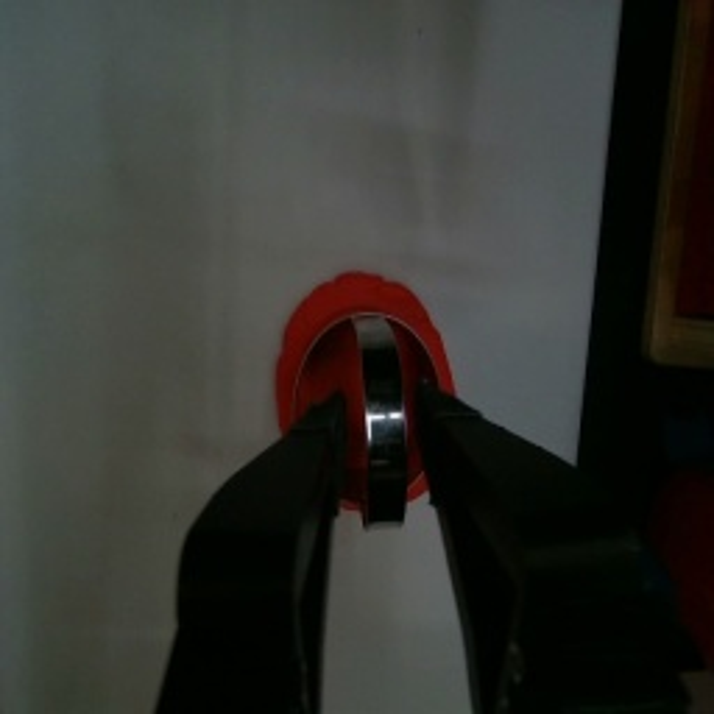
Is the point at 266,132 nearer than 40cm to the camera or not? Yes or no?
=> yes
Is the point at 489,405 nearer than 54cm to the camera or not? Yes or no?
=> yes
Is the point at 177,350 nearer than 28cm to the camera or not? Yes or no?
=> yes
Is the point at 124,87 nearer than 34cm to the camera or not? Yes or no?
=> yes
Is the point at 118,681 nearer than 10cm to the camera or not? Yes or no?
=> no
